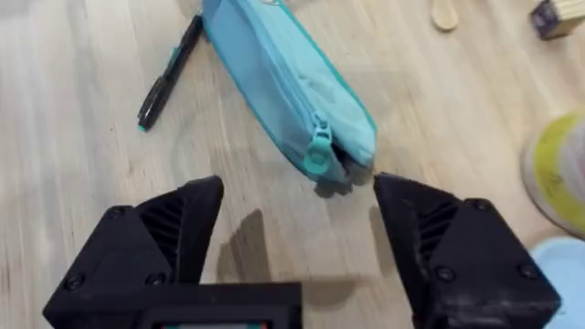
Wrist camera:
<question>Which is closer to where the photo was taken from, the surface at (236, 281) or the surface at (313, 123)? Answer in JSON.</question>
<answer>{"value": "surface at (313, 123)"}</answer>
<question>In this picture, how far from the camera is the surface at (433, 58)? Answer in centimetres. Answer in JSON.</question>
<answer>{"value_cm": 33.1}</answer>
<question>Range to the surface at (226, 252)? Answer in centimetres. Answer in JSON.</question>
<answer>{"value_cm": 29.4}</answer>
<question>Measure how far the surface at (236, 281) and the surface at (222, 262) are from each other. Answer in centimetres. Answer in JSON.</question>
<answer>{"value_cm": 2.0}</answer>
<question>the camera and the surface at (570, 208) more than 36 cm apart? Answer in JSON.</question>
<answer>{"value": false}</answer>
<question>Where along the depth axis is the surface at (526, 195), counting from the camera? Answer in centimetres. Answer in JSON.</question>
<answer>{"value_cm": 29.5}</answer>
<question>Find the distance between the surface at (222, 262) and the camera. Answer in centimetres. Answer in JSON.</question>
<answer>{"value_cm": 29.3}</answer>
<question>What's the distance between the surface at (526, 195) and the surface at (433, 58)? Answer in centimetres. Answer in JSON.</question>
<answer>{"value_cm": 15.3}</answer>
